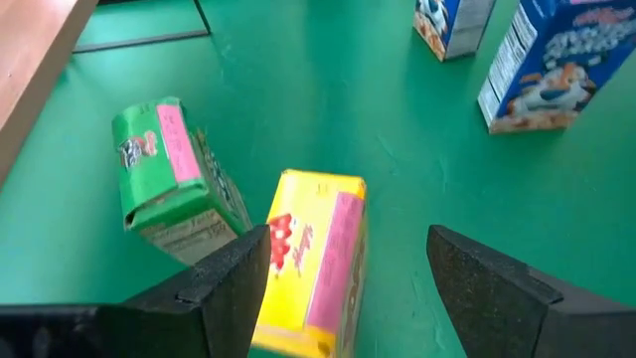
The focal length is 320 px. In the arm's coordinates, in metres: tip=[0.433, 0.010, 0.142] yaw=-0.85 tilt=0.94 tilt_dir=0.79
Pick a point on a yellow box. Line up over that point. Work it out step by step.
Yellow box: pixel (310, 261)
Where the gripper would land: (352, 256)
Offset right in the image ≈ -0.015 m
Offset up in the image ≈ -0.002 m
Image right, in the arm's axes = (cos(yaw), sin(yaw)) = (cos(-0.85), sin(-0.85)) = (0.660, -0.751)
Image up, in the arm's axes = (-sin(yaw), cos(yaw)) = (0.751, 0.660)
Move = offset right × image right + offset up × image up = -0.015 × (0.660, -0.751) + (-0.002) × (0.751, 0.660) = (-0.011, 0.010) m
Target = tip + move = (0.433, 0.010) + (-0.011, 0.010) = (0.422, 0.020) m
Distance to move = √((-0.011)² + 0.010²) = 0.015 m
Lined up before moving (within 0.02 m)? 0.015 < 0.02, so yes
